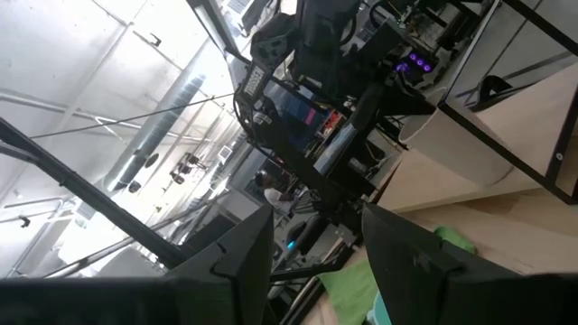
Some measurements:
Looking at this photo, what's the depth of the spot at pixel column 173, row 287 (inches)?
1.4
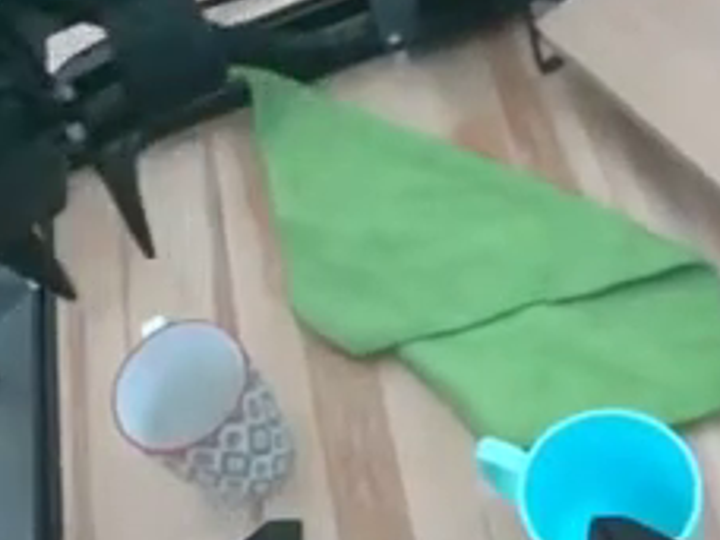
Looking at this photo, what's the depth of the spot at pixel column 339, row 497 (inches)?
24.7
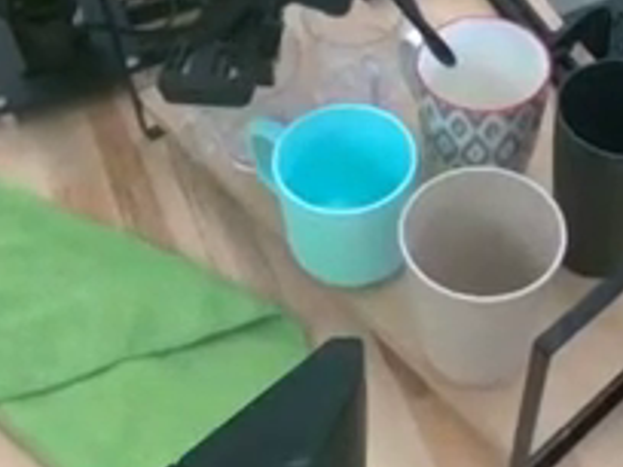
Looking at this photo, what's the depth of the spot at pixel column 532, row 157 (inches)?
25.6
